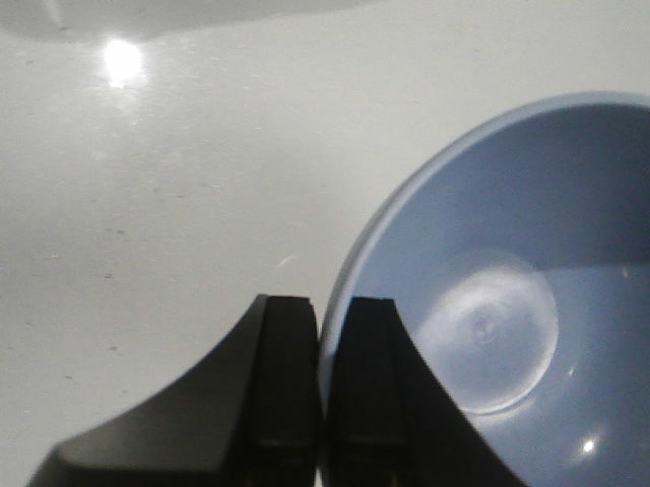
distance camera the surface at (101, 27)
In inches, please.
Looks like 10.8 inches.
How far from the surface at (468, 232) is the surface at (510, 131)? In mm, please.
Roughly 34 millimetres.
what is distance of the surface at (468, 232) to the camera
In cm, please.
The camera is 15.1 centimetres from the surface at (468, 232).
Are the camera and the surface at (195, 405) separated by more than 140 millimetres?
no
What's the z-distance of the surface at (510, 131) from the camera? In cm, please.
Close to 13.0 centimetres.
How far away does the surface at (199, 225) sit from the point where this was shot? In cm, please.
Estimated at 26.9 centimetres.
